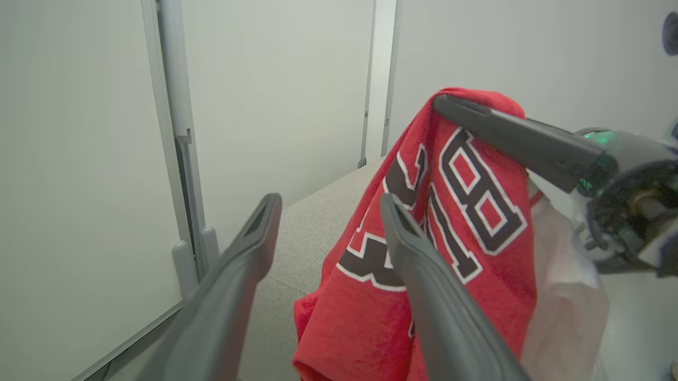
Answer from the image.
How do the spot at (136,71) and the spot at (311,101) compare, which is closer to the camera?
The spot at (136,71).
How far off is the spot at (377,29) from whoever took this picture?
1183 millimetres.
For my depth test, please say which of the spot at (479,82) and the spot at (582,161) is the farther object.
The spot at (479,82).
Say whether the spot at (474,30) sits closer to the lens than the spot at (370,289) does. Answer yes or no.
No.
Tell me the distance between the spot at (582,161) and the spot at (474,30).
1136 millimetres.
